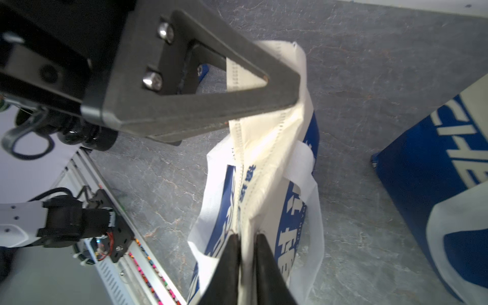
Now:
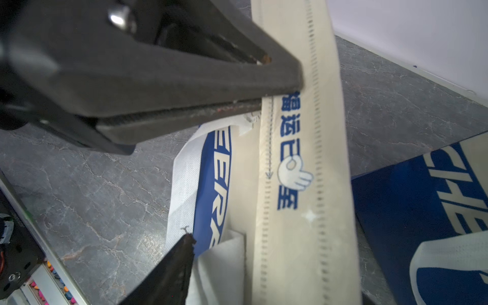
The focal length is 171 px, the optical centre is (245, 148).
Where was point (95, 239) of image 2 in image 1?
[162, 222]
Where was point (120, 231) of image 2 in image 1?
[177, 216]
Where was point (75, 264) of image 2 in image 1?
[152, 240]
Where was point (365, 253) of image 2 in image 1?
[400, 229]
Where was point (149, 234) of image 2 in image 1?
[197, 217]
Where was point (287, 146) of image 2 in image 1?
moved
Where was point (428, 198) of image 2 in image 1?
[440, 159]
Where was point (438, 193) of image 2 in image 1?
[448, 151]
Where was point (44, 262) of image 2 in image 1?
[134, 239]
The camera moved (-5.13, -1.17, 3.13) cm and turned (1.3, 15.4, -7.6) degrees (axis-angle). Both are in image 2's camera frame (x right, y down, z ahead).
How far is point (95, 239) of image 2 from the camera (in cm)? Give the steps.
Match in image 1: (162, 222)
Lens distortion: small, but non-square pixels can throw off triangulation
Depth ≈ 29.8 cm
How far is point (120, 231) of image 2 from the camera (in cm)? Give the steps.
Match in image 1: (177, 216)
Lens distortion: small, but non-square pixels can throw off triangulation
Depth ≈ 30.1 cm
